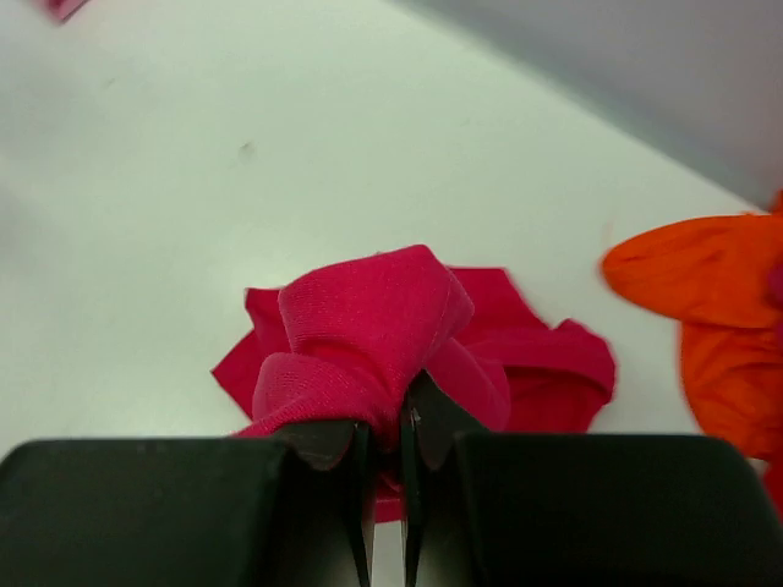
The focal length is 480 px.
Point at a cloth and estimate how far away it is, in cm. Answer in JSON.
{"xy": [338, 343], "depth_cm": 11.6}
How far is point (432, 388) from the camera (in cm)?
10.6
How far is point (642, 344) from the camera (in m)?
0.465
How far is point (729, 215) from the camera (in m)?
0.491
